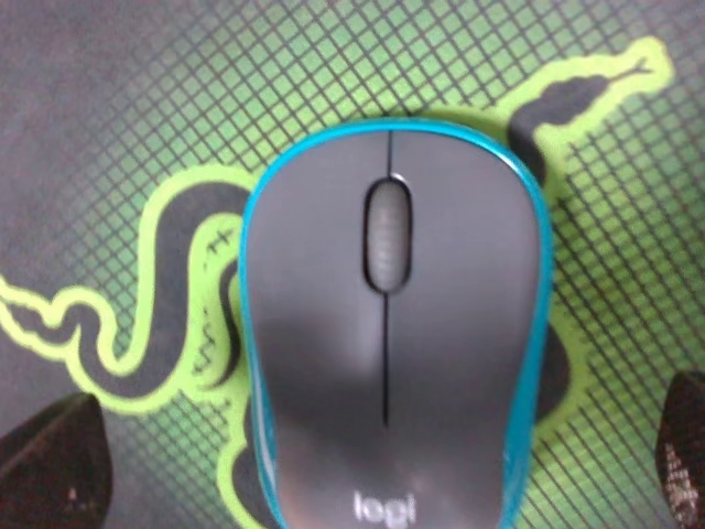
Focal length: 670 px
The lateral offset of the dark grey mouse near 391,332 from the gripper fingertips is 0.2 centimeters right.
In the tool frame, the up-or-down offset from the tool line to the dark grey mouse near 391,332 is 2.2 centimeters up.
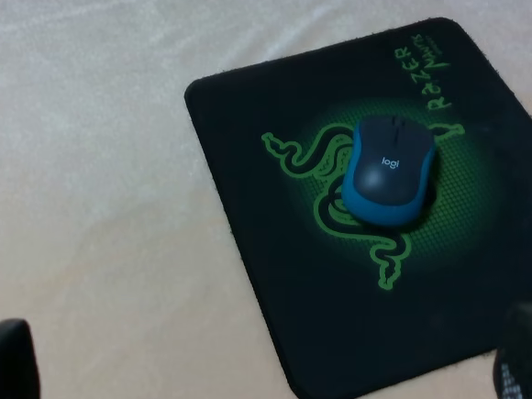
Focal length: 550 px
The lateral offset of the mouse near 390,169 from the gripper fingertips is 9.5 centimeters right.
